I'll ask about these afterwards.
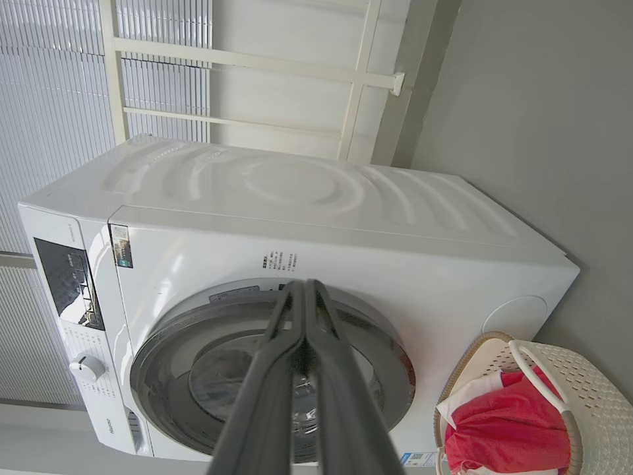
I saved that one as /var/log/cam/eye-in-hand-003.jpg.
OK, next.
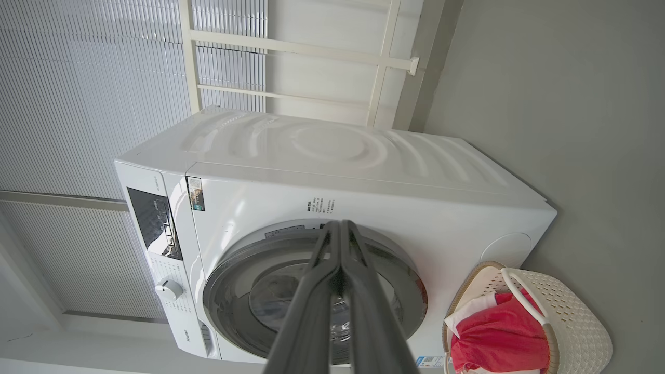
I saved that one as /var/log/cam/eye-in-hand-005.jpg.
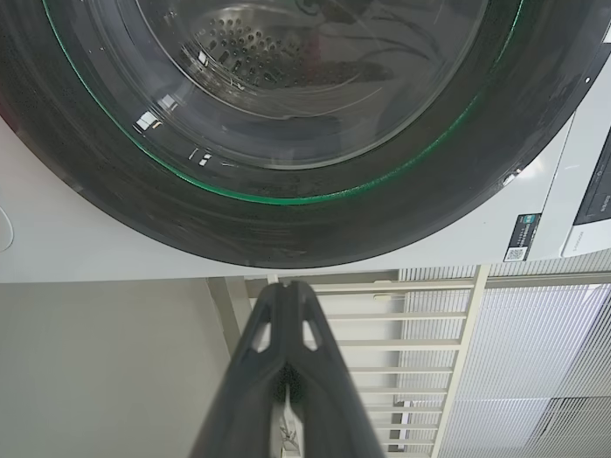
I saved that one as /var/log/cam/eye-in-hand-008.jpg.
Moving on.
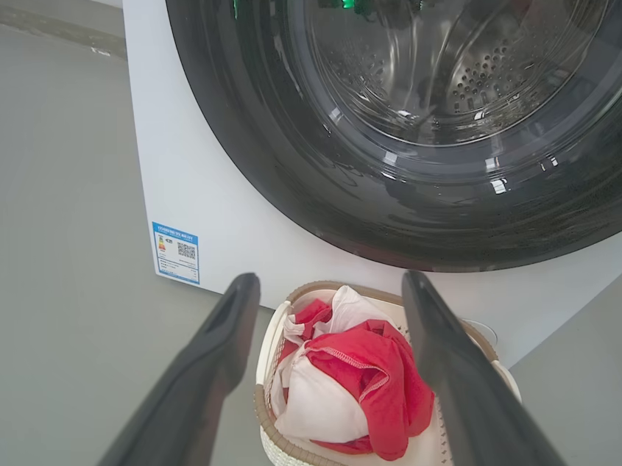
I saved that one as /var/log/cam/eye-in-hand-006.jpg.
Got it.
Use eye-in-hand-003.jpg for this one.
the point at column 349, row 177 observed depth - 810 millimetres
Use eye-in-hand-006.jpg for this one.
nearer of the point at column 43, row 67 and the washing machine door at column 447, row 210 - The washing machine door at column 447, row 210
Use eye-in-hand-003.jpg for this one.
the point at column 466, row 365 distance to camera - 581 millimetres
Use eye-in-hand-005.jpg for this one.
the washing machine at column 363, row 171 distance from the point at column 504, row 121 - 497 millimetres
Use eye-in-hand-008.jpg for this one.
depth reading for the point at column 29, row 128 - 363 millimetres
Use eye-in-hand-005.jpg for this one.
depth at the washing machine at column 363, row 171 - 574 millimetres
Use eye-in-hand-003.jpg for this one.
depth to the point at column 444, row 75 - 1167 millimetres
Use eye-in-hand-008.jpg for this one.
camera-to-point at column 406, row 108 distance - 402 millimetres
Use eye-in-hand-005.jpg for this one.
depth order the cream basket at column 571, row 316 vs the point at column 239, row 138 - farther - The point at column 239, row 138
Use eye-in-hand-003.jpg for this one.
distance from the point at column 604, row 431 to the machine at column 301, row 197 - 556 millimetres
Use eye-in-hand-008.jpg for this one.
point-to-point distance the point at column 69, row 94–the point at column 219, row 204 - 161 millimetres
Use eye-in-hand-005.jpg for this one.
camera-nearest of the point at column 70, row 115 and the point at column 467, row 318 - The point at column 467, row 318
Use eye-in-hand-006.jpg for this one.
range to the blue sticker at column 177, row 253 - 599 millimetres
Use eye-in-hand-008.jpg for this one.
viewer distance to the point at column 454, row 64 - 377 millimetres
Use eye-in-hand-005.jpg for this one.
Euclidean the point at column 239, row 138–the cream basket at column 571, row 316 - 771 millimetres
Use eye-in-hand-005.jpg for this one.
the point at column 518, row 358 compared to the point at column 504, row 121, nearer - The point at column 518, row 358
